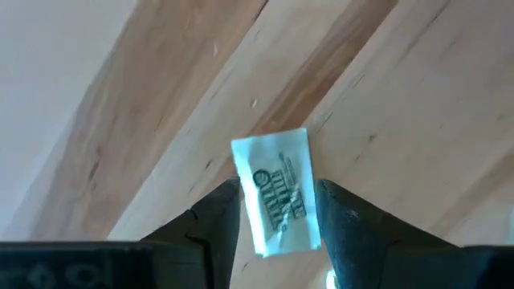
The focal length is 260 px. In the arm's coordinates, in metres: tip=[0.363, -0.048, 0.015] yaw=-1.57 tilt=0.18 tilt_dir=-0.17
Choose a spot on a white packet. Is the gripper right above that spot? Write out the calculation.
White packet: at (271, 156)
Going straight down, the gripper lands at: (279, 183)
Gap right in the picture: about -0.003 m
Gap up in the picture: about 0.013 m
Picture right, in the arm's axes = (cos(yaw), sin(yaw)) = (cos(-1.57), sin(-1.57)) = (0.001, -1.000)
Picture up, in the arm's axes = (-sin(yaw), cos(yaw)) = (1.000, 0.001)
Move = gap right * picture right + gap up * picture up = -0.003 * (0.001, -1.000) + 0.013 * (1.000, 0.001) = (0.013, 0.003) m
Target = tip + move = (0.363, -0.048) + (0.013, 0.003) = (0.376, -0.045) m
Distance to move = sqrt(0.013^2 + 0.003^2) = 0.013 m
Lined up (within 0.02 m)? 0.013 < 0.02, so yes
